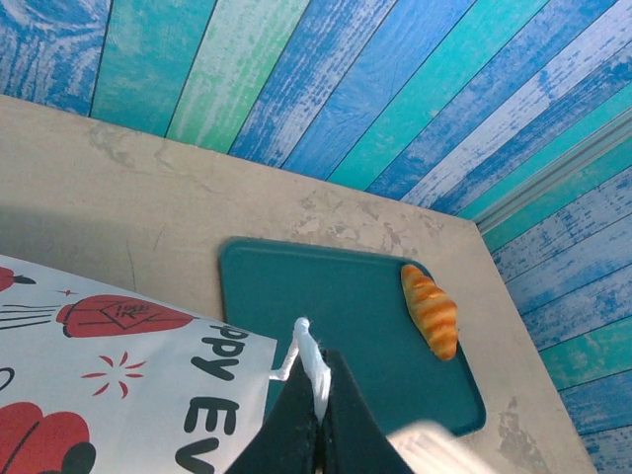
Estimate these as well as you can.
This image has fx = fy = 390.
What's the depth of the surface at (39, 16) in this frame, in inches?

approximately 15.4 inches

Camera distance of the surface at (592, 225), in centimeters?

approximately 75.7 centimeters

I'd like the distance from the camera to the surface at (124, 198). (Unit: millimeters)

approximately 437 millimeters

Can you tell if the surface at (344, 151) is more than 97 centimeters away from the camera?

nope

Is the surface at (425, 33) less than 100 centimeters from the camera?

yep

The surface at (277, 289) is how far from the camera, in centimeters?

approximately 48.0 centimeters

